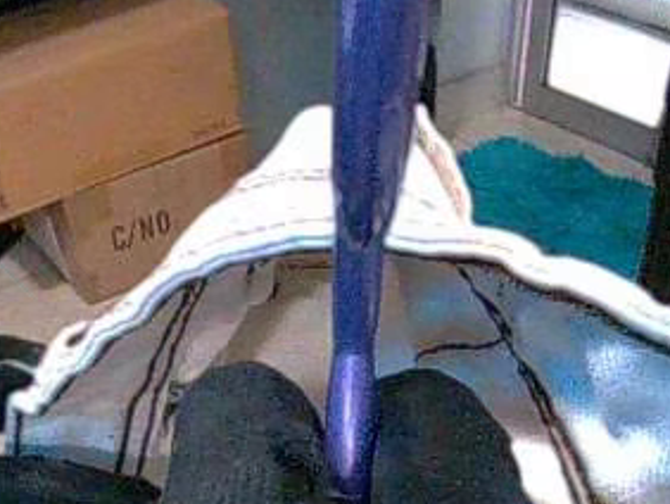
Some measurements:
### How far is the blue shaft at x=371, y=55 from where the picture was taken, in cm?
around 7.4 cm

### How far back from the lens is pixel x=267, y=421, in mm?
around 79 mm

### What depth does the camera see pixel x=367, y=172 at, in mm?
around 78 mm

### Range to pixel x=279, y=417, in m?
around 0.080 m

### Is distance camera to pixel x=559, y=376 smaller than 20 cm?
yes

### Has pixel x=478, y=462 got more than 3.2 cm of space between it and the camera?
yes

